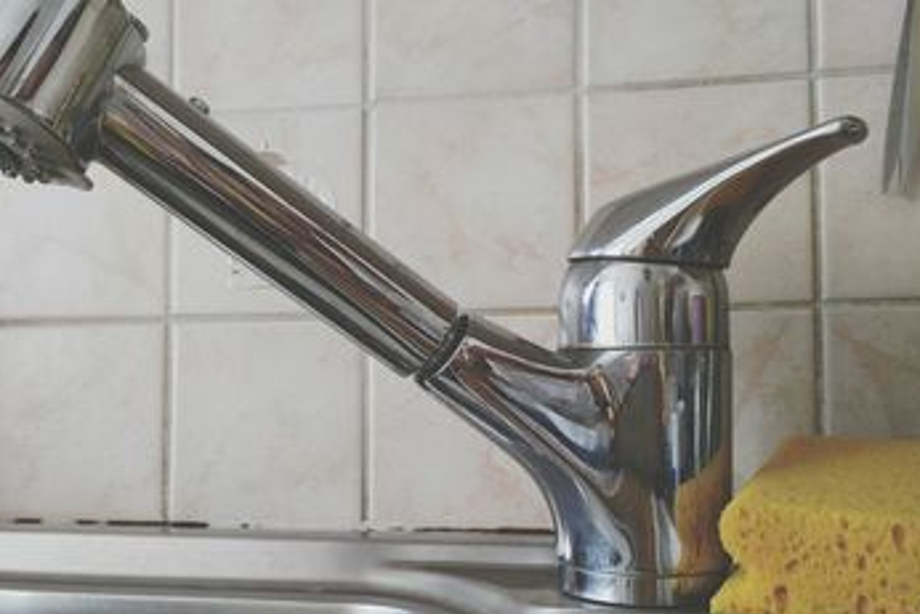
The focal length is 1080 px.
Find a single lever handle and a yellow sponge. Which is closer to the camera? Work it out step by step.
Single lever handle: pixel (708, 203), depth: about 33.5 cm
Yellow sponge: pixel (852, 543), depth: about 29.2 cm
Comparison: 29.2 < 33.5
Closer to the camera: yellow sponge
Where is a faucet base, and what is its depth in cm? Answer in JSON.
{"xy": [639, 588], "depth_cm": 34.0}
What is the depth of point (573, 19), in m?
0.443
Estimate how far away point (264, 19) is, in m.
0.469
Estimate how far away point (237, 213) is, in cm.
31.6
